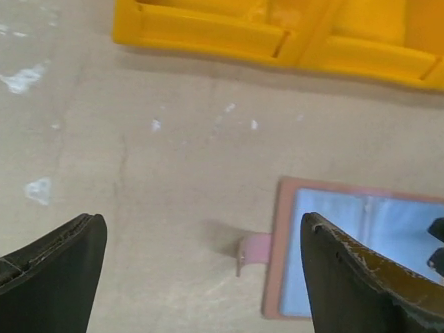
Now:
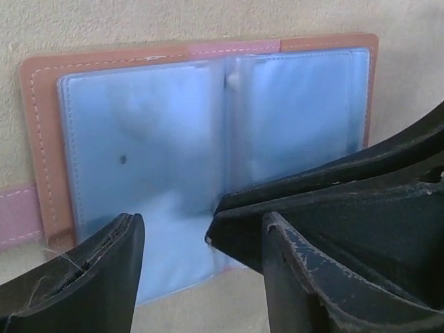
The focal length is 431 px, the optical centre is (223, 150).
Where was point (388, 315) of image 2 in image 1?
on the gripper
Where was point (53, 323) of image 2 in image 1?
on the gripper
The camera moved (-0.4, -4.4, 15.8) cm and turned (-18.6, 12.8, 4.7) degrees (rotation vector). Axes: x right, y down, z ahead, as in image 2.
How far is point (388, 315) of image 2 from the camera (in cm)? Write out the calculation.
Match in image 1: it moves with the camera, so can't triangulate
Estimated depth ≈ 6.3 cm
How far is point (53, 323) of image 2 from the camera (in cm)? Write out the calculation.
Match in image 1: it moves with the camera, so can't triangulate
Estimated depth ≈ 6.8 cm
